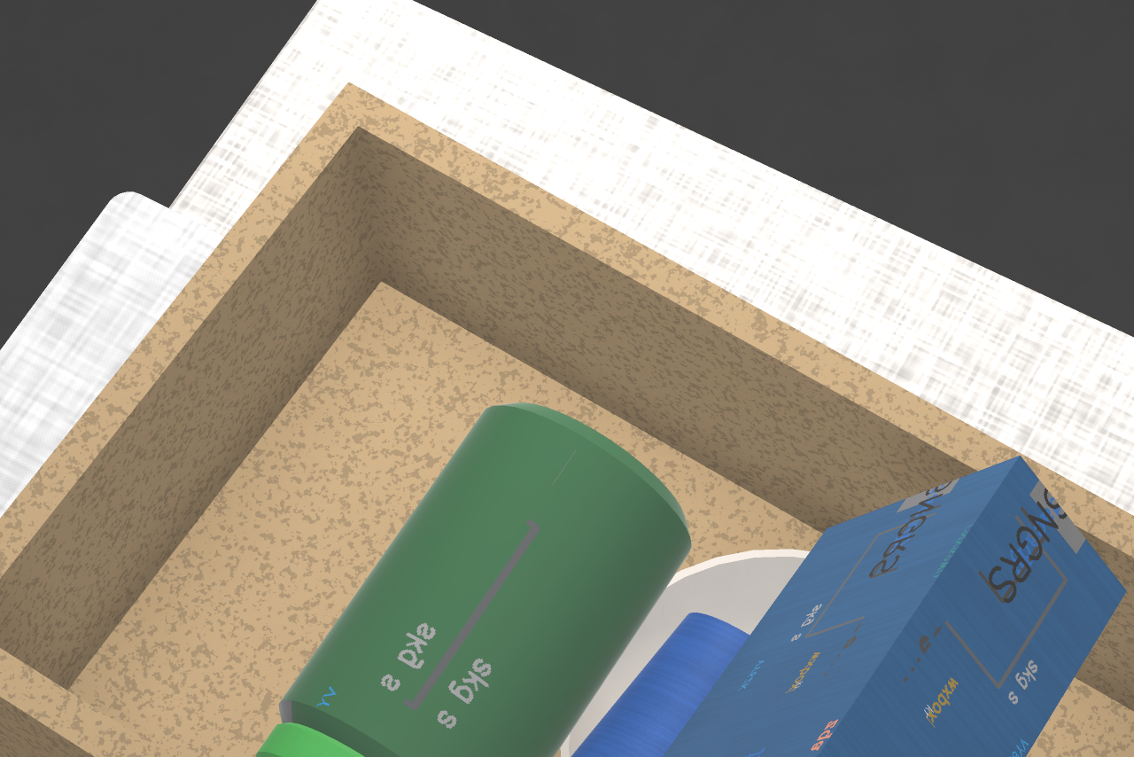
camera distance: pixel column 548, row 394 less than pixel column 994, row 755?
no

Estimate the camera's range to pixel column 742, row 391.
44.0 in

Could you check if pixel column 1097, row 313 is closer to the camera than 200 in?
yes

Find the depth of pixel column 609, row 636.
39.9 in

